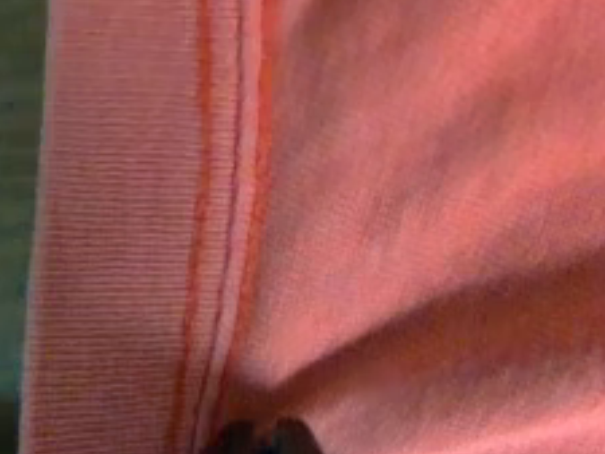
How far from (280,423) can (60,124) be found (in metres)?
0.041

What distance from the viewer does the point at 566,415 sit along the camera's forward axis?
100 millimetres

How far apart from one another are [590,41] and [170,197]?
0.050 m

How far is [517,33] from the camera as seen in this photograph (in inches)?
3.75

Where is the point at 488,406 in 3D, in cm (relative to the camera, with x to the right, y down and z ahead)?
(2.1, 2.0, 10.0)

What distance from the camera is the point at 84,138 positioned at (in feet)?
0.320

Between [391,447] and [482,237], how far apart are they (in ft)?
0.085

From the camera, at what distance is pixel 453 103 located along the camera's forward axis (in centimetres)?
9.7

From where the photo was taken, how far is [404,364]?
101 millimetres

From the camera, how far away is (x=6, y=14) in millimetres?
96

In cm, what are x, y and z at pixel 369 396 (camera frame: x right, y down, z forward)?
(0.8, 1.9, 10.1)

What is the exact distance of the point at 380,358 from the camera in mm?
101

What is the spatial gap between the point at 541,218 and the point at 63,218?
54 millimetres

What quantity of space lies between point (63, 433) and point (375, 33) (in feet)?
0.188

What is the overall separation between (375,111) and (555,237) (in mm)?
25

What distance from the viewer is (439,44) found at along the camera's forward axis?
9.6 centimetres

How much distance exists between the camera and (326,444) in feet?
0.334

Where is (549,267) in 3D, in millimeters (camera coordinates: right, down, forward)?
(28, 4, 100)
